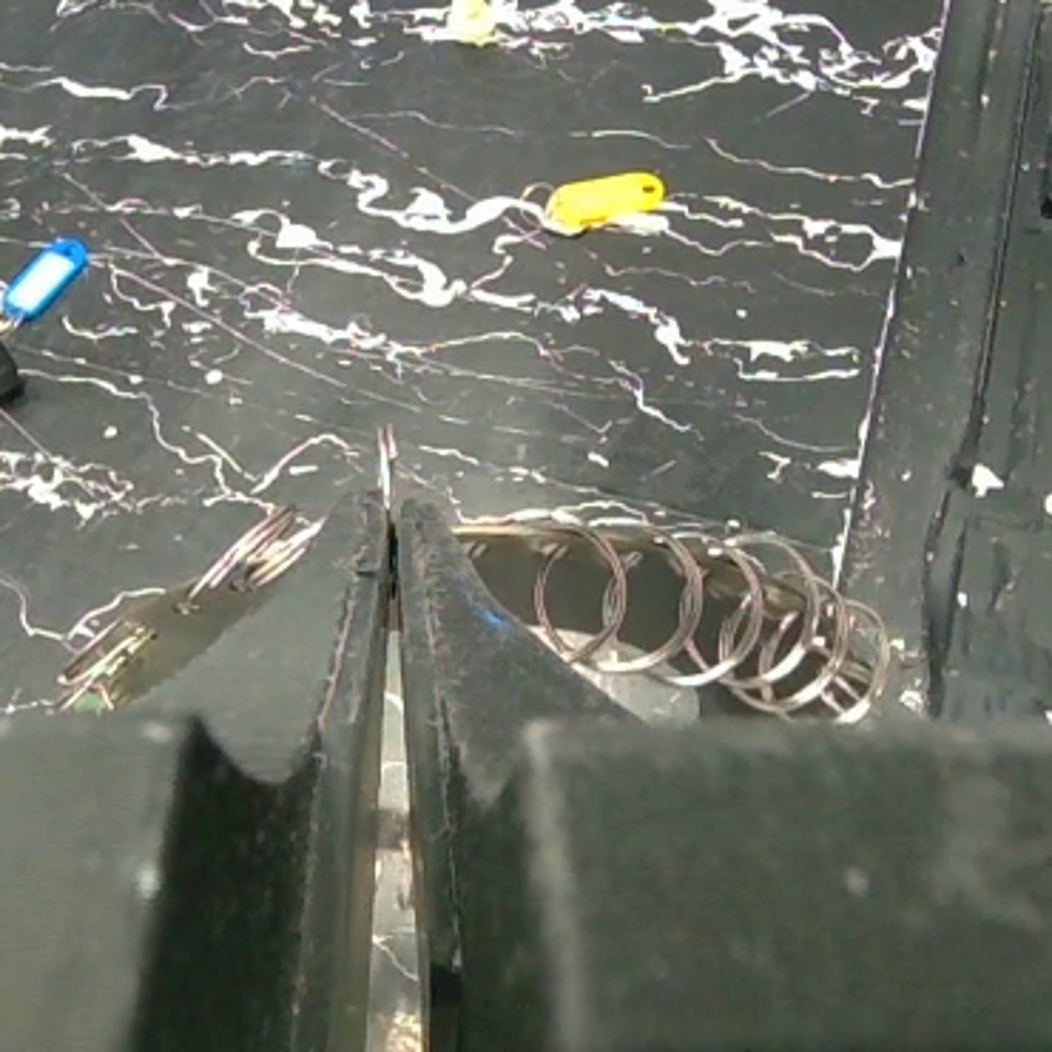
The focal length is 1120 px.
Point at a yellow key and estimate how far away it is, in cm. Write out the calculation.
Location: (581, 206)
Endpoints: (547, 212), (664, 188)
Apparent size = √((664 - 547)² + (212 - 188)²) = 119 px
True size ≈ 5.2 cm
Distance = focal length · true size / apparent size = 1120 · 5.2 / 119 = 48.9 cm
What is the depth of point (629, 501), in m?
0.406
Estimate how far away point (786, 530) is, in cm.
38.9
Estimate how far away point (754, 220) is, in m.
0.468
